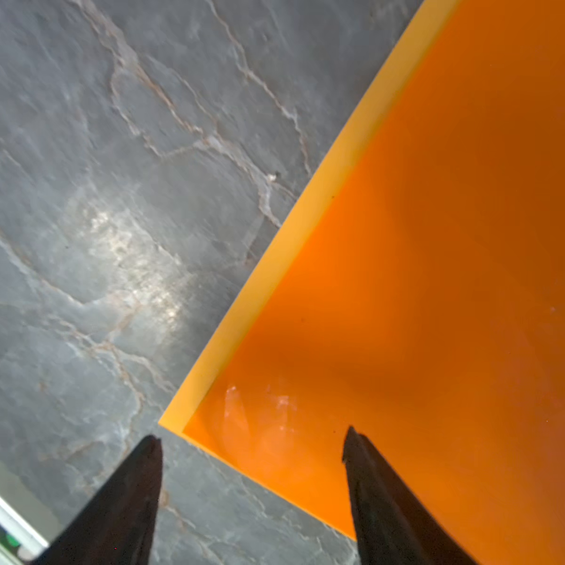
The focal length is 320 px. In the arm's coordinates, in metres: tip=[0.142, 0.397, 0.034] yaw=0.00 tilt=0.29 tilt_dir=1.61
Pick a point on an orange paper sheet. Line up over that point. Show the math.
Orange paper sheet: at (479, 318)
Spot straight below the gripper: (249, 404)
Gap right in the picture ≈ 0.081 m
Gap up in the picture ≈ 0.031 m
Picture right, in the arm's axes = (cos(yaw), sin(yaw)) = (cos(0.00), sin(0.00)) = (1.000, 0.000)
Picture up, in the arm's axes = (-sin(yaw), cos(yaw)) = (0.000, 1.000)
Move = gap right × picture right + gap up × picture up = 0.081 × (1.000, 0.000) + 0.031 × (0.000, 1.000) = (0.081, 0.031) m
Goal = tip + move = (0.142, 0.397) + (0.081, 0.031) = (0.223, 0.428) m
Length of the move = √(0.081² + 0.031²) = 0.087 m
Lined up to begin with (within 0.02 m)? 0.087 ≥ 0.02, so no
